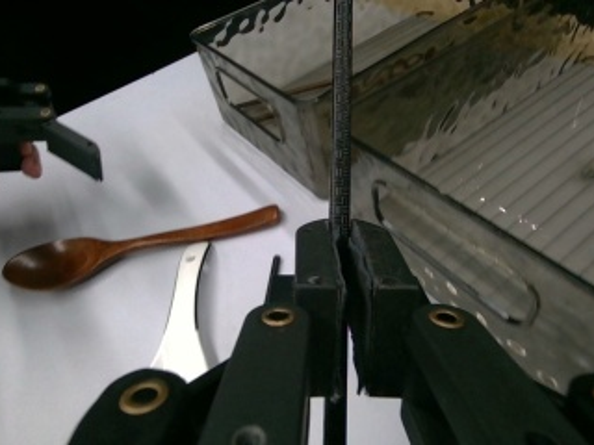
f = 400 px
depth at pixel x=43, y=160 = 14.9 inches
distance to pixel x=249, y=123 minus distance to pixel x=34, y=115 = 2.5 inches
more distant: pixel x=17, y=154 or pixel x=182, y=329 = pixel x=17, y=154
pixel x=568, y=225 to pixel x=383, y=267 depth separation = 5.6 inches
